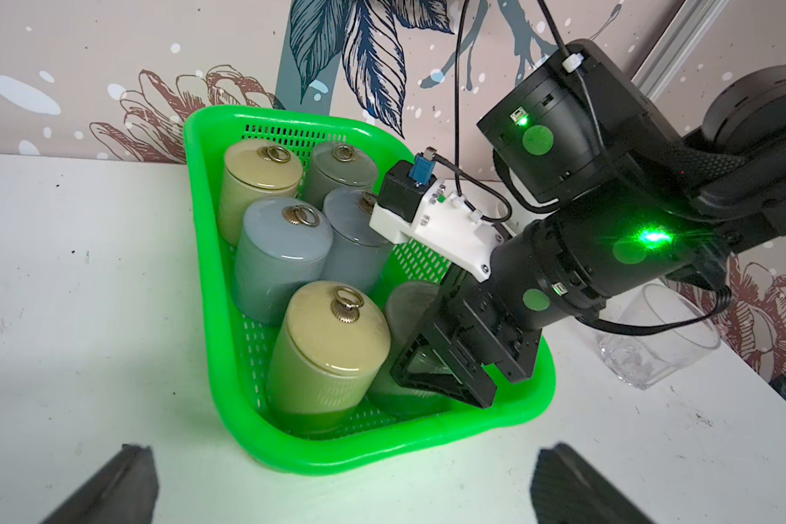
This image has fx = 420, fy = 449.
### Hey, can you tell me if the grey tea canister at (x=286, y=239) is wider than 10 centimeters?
No.

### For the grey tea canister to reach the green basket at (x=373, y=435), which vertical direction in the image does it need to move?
Down.

